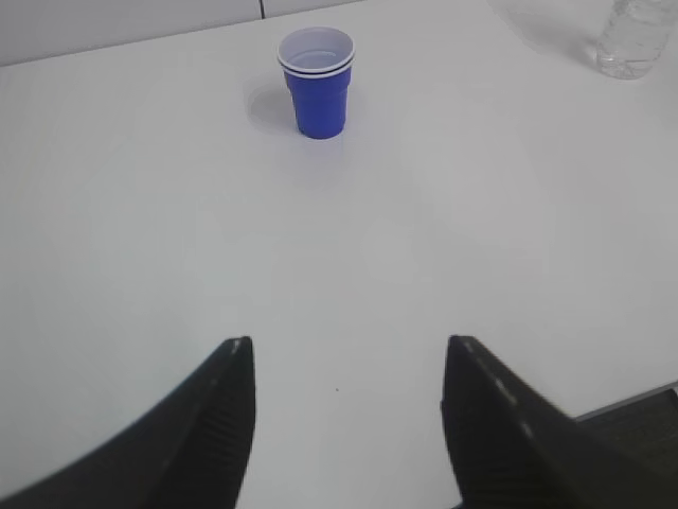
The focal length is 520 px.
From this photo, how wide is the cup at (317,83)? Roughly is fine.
I'd say 0.06 meters.

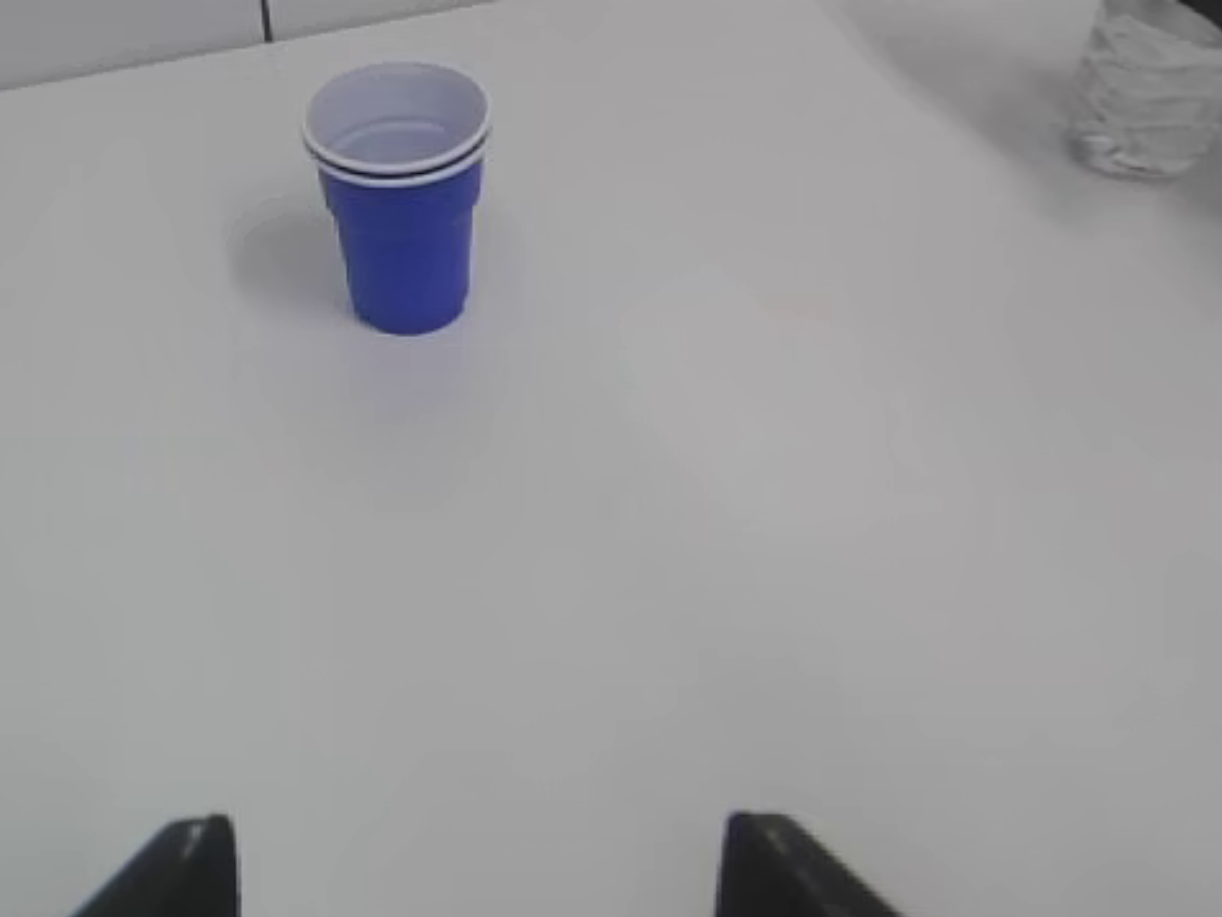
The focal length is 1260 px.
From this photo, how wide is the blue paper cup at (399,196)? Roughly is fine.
I'd say 0.06 meters.

